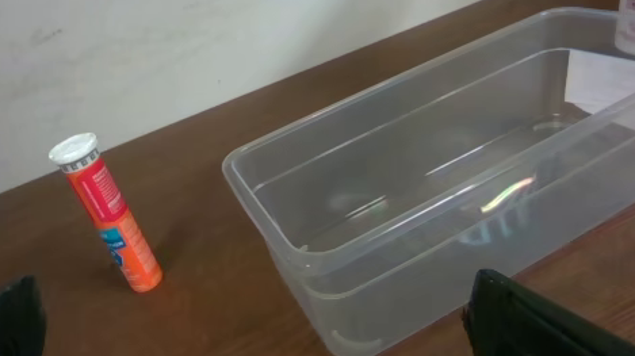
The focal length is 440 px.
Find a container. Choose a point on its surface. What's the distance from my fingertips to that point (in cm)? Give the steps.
Where the fingertips would meet: pixel (255, 296), depth ≈ 9.5 cm
Container: pixel (452, 172), depth ≈ 37.5 cm
Forward = object depth − fingertip depth = 37.5 − 9.5 = 28.0 cm
Right of the fingertips ≈ 16.6 cm
Down from the fingertips ≈ -0.6 cm
Total distance = √(forward² + right² + down²) = √(28.0² + 16.6² + (-0.6)²) = 32.6 cm
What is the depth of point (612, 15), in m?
0.329
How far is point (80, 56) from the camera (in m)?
0.555
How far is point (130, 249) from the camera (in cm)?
33.7
